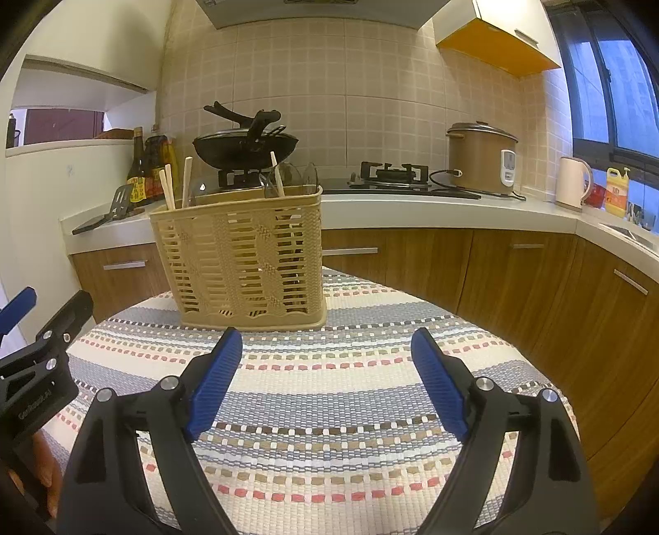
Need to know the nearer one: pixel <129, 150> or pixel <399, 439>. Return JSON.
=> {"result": "pixel <399, 439>"}
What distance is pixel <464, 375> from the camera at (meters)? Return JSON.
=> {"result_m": 0.072}
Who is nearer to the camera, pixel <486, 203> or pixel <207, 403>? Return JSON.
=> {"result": "pixel <207, 403>"}
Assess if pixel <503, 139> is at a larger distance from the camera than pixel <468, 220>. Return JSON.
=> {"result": true}
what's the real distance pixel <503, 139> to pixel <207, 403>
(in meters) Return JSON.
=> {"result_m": 0.927}
